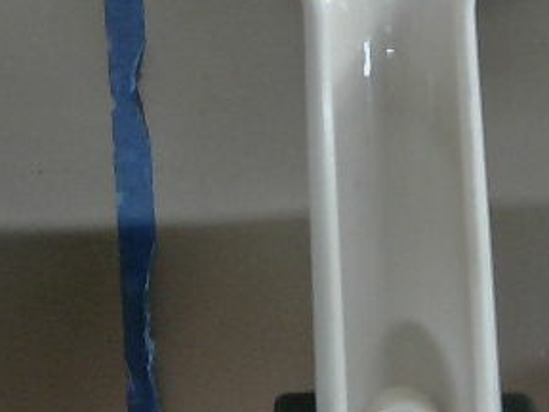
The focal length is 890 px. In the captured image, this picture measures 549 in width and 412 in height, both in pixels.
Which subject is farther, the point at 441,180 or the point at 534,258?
the point at 534,258

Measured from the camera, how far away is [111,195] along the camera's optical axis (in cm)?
24.8

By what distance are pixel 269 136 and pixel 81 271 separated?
0.211ft

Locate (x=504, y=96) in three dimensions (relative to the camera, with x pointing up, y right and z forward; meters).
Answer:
(0.030, 0.063, 0.239)

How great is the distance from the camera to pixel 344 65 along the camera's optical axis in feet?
0.529

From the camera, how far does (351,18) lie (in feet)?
0.529

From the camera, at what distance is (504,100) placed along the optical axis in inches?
9.40

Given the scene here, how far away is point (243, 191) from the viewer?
0.806 ft

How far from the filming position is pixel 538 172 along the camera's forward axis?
0.242 metres

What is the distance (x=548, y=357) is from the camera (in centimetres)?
25.0

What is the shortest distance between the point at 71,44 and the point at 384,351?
5.18 inches

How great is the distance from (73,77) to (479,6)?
0.112m

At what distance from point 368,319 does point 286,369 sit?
99mm

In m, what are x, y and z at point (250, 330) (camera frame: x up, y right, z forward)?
(-0.035, -0.006, 0.252)

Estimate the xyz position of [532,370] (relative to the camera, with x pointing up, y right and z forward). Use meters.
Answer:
(-0.047, 0.073, 0.251)

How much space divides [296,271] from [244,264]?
1.4 cm

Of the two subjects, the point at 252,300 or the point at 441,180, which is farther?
the point at 252,300

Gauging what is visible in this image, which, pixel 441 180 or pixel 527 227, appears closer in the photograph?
pixel 441 180

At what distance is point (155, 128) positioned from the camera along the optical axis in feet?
0.800

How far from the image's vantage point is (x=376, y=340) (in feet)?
0.518
